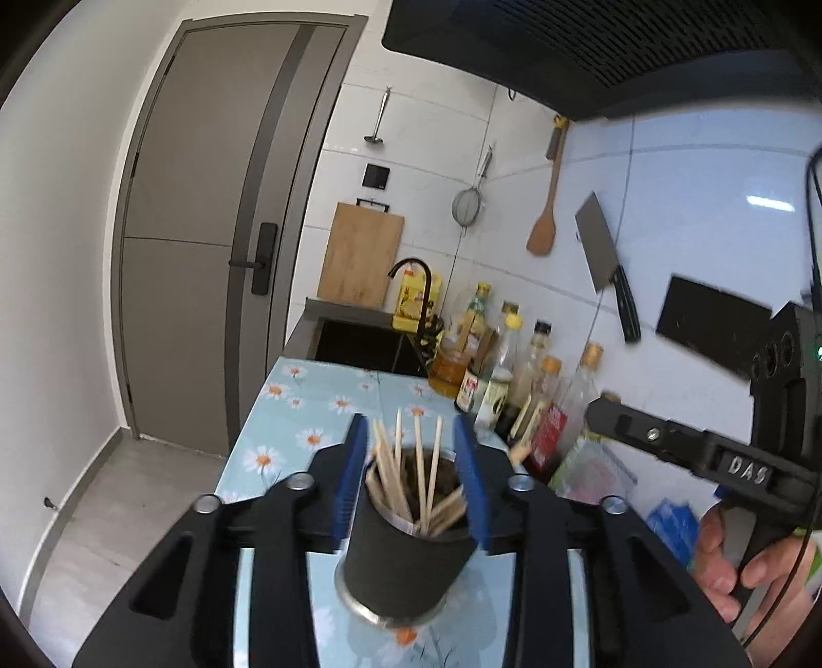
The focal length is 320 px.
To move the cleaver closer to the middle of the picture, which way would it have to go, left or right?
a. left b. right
a.

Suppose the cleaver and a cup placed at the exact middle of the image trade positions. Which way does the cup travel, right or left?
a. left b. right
b.

